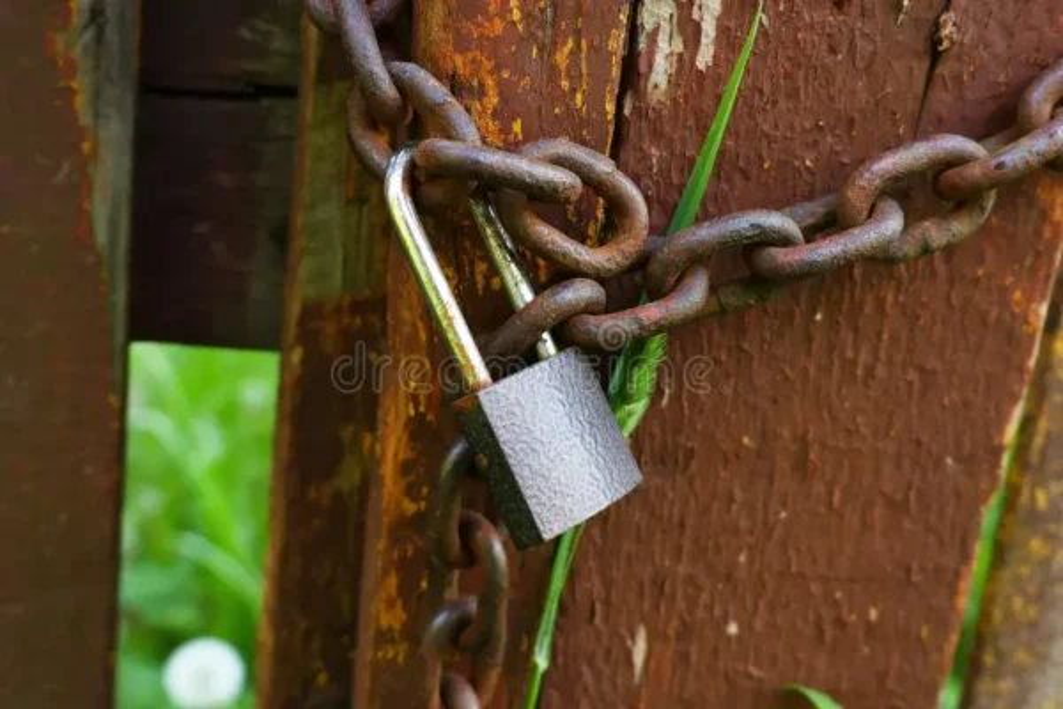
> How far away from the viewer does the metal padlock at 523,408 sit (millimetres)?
321 millimetres
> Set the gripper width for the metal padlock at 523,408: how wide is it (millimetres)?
32 millimetres
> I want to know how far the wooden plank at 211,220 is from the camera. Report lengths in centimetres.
41.2 centimetres
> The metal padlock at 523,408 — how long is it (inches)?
3.6 inches
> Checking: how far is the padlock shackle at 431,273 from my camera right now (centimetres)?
32.4 centimetres
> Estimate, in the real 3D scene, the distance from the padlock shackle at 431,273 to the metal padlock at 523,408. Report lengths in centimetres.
3.7 centimetres
